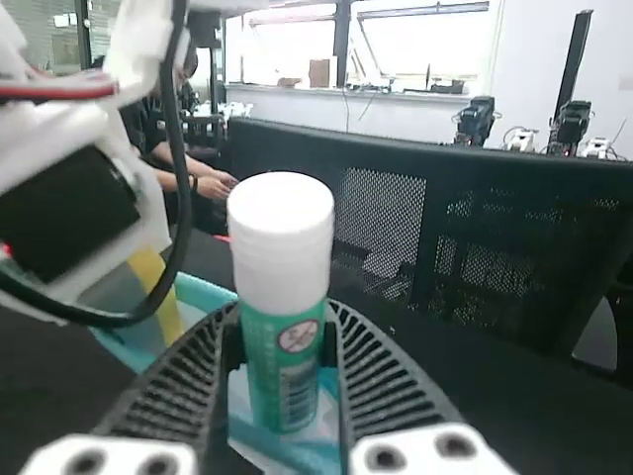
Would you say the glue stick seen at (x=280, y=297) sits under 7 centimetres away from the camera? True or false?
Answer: False.
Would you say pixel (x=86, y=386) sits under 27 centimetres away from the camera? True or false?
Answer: False.
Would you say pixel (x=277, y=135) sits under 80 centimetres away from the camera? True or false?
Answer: True.
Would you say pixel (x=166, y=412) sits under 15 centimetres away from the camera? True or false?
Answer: True.
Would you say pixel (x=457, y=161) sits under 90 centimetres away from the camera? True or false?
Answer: True.
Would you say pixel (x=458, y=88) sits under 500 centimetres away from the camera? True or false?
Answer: True.
